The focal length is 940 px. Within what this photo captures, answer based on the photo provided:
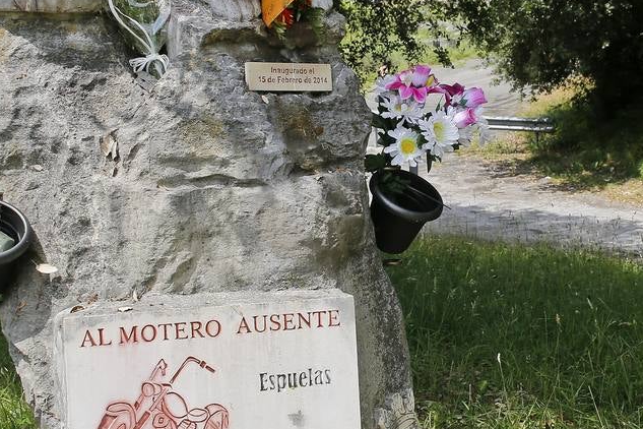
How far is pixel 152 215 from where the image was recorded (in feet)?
8.83

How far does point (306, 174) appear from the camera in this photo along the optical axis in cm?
290

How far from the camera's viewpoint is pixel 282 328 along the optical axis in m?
2.74

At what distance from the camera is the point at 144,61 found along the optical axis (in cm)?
297

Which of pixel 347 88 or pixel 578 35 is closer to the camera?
pixel 347 88

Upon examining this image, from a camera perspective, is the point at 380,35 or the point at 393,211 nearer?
the point at 393,211

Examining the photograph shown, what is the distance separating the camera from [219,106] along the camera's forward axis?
2772 millimetres

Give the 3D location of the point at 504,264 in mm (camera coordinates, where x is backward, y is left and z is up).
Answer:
(-6936, -1377, -378)

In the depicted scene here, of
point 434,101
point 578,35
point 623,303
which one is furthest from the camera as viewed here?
point 578,35

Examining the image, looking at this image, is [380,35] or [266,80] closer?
[266,80]

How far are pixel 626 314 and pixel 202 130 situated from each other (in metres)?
3.24

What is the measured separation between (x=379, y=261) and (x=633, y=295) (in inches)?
114

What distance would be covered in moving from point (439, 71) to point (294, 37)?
90.7ft

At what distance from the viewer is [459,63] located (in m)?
31.9

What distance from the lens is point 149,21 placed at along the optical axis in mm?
3021

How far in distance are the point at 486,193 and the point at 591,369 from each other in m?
11.2

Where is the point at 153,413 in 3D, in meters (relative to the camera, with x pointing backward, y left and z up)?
(-2.62, 0.46, -0.55)

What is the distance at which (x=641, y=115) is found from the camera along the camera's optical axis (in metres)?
16.1

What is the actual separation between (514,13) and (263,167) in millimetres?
13457

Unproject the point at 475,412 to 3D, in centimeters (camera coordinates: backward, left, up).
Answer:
(-427, -72, -92)

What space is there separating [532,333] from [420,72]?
6.97 feet

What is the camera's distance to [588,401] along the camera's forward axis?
417cm

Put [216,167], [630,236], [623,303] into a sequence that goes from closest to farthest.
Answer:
[216,167], [623,303], [630,236]
